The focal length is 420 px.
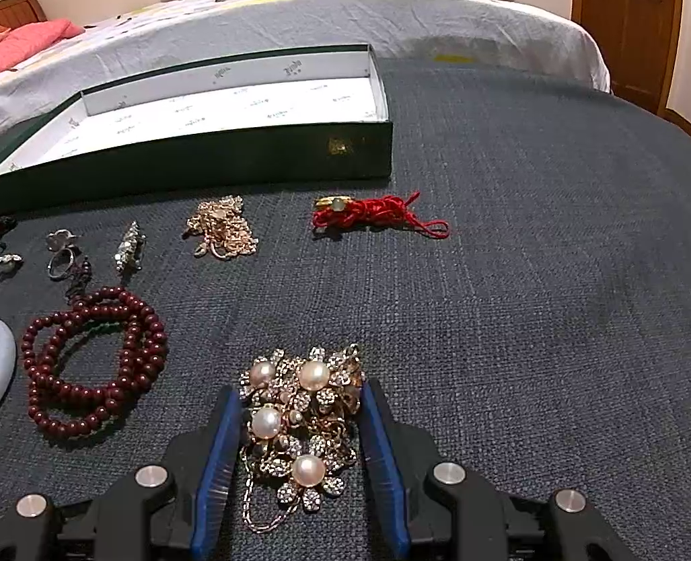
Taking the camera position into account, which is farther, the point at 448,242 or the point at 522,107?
the point at 522,107

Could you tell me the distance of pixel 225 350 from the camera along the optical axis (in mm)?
145

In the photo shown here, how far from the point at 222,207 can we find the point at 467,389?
147 mm

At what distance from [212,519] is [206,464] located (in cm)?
1.4

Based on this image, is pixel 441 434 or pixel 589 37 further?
pixel 589 37

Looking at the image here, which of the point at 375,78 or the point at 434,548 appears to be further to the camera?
the point at 375,78

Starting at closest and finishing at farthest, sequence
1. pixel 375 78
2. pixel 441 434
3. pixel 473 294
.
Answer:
pixel 441 434, pixel 473 294, pixel 375 78

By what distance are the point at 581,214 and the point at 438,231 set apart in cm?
9.0

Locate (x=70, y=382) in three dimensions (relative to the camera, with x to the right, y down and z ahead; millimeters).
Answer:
(-108, 40, 133)

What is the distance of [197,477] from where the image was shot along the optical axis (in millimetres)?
72

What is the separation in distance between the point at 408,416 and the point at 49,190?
10.41 inches

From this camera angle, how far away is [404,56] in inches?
21.61

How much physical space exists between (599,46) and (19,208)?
2.50m

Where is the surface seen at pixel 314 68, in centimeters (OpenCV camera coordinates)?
(-2.6, -20.8, 36.5)

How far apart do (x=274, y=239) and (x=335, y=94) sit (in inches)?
8.06

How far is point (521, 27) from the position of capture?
50.8 cm

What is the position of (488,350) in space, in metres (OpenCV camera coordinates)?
(0.052, 0.025, 0.141)

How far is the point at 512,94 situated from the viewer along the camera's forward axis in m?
0.34

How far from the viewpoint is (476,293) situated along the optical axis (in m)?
0.16

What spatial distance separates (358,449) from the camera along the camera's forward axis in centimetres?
11.5

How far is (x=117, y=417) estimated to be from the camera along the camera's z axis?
0.12 meters

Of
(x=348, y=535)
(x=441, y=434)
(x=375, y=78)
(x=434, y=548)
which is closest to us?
(x=434, y=548)

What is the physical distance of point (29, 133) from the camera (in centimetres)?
29.2
